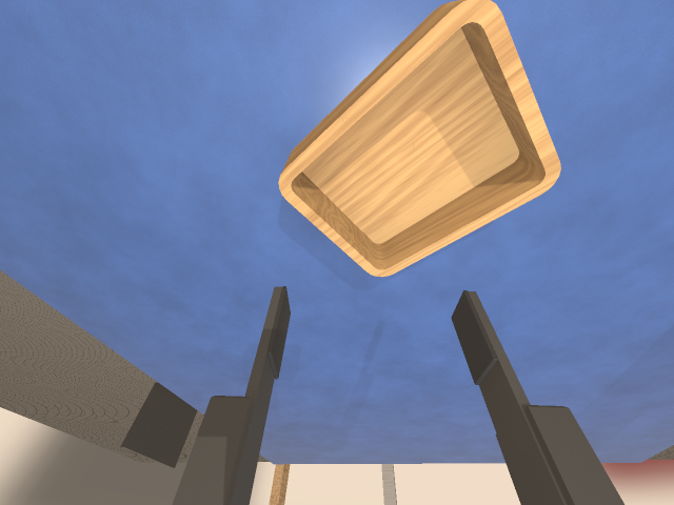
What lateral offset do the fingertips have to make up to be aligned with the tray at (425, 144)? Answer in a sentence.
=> I'd say 3.7 cm to the right.
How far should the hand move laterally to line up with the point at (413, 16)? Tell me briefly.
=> Maybe 1.8 cm to the right.
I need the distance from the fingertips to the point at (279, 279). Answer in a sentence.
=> Distance is 14.8 cm.
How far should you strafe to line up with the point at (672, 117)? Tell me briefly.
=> Close to 18.4 cm to the right.
